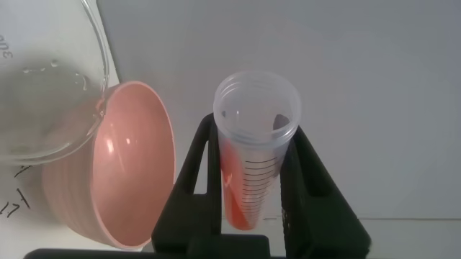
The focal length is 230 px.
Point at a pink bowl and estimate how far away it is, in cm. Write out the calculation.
Position in the image: (108, 183)
Edges: (73, 230), (168, 118)
Size in pixels = sqrt((168 - 73)^2 + (230 - 118)^2) = 147 px
Actual size: about 14.1 cm
Depth = focal length * actual size / size in pixels = 230 * 14.1 / 147 = 22.1 cm
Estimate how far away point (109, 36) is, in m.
0.279
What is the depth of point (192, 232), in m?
0.067
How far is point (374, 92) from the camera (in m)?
0.279
